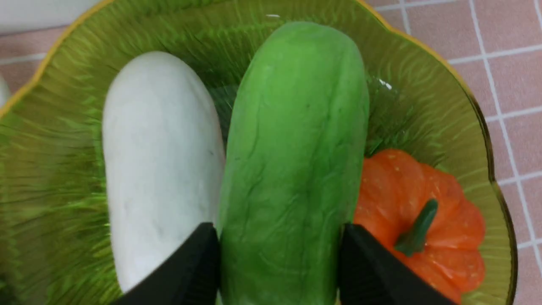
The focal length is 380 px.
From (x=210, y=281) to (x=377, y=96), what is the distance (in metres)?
0.149

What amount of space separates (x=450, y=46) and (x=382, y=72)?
2.77 inches

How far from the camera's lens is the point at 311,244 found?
0.100 m

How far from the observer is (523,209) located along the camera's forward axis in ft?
0.781

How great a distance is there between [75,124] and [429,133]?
18.0 cm

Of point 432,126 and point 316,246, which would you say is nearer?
point 316,246

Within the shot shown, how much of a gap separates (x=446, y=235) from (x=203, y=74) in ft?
0.447

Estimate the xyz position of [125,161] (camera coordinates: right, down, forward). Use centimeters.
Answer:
(-5.9, 0.2, 15.4)

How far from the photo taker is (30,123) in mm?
170

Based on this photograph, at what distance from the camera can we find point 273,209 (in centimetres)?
9.8

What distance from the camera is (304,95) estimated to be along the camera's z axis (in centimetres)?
9.8

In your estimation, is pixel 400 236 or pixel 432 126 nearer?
pixel 400 236

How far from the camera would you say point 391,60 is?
7.97 inches

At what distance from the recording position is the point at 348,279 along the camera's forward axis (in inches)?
4.15

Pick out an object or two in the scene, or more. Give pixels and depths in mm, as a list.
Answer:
- gourd (292,170): 98 mm

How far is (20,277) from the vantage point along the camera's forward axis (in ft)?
0.554

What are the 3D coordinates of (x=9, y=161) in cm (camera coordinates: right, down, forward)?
(-11.5, 0.2, 16.7)
